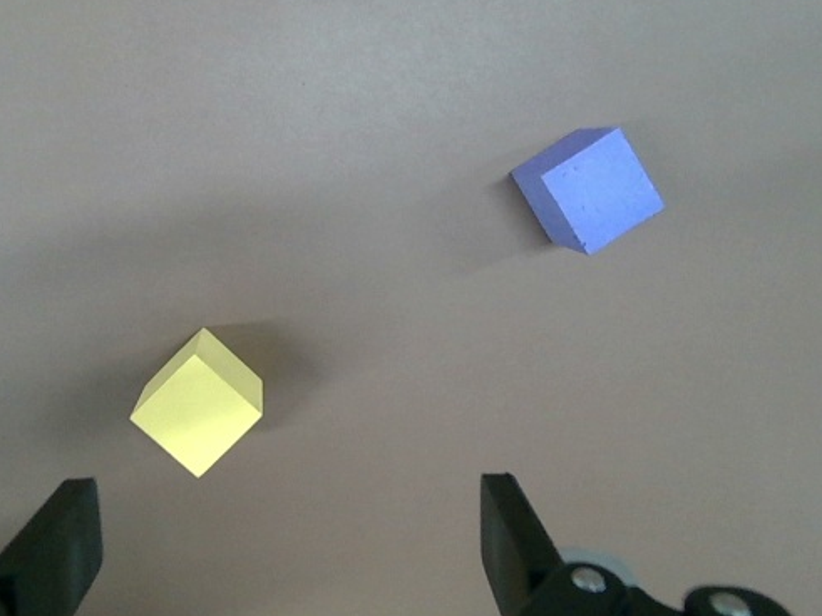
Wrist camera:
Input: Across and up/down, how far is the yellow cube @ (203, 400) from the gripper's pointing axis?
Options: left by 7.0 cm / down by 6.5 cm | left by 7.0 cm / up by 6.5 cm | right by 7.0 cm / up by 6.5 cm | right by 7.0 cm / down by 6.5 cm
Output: left by 7.0 cm / down by 6.5 cm
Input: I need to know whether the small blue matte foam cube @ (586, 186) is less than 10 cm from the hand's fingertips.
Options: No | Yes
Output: No
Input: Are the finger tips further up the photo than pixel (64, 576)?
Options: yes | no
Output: yes
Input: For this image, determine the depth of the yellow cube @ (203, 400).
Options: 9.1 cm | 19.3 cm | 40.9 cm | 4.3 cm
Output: 40.9 cm
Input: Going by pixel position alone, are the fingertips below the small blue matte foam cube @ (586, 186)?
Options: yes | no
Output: yes
